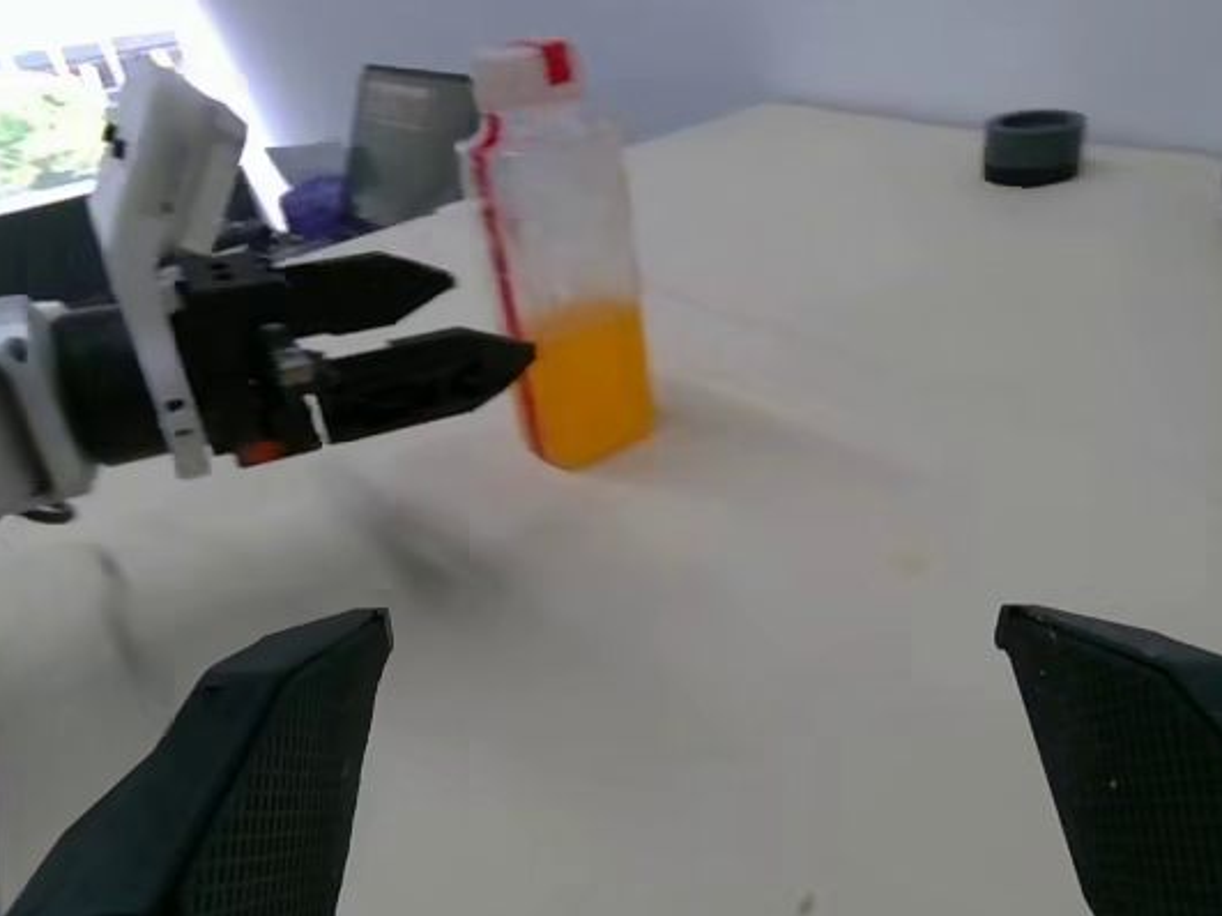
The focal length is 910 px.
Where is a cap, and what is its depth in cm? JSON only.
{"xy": [532, 70], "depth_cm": 31.0}
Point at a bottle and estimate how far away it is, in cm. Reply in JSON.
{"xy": [541, 162], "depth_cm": 32.5}
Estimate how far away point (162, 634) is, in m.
0.34
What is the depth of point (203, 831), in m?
0.06
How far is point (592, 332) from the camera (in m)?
0.37
